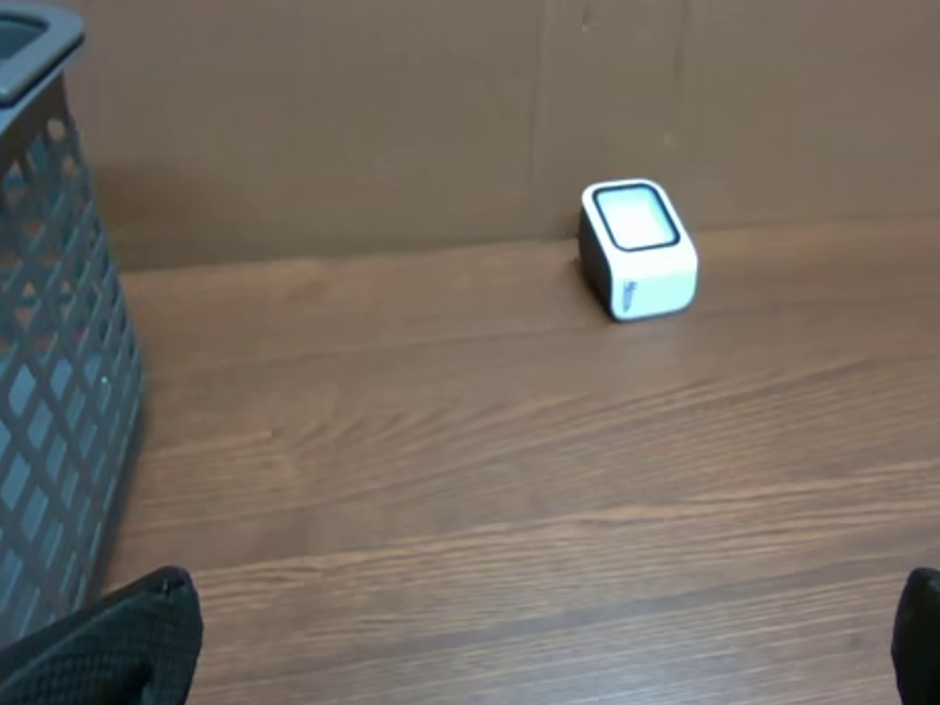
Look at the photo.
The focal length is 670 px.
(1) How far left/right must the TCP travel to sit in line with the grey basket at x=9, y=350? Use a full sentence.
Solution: The side offset from the fingertips to the grey basket at x=9, y=350 works out to 24.7 centimeters left.
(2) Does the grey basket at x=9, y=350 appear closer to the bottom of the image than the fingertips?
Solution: No.
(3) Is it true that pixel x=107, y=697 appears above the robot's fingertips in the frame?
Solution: No.
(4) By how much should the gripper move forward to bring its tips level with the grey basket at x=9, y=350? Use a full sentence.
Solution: Along the gripper's pointing direction, the grey basket at x=9, y=350 lies ahead of the fingertips by 20.9 centimeters.
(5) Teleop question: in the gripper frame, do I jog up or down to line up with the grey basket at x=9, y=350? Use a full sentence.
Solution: For pointing at the grey basket at x=9, y=350, the required vertical shift in gripper coordinates is down.
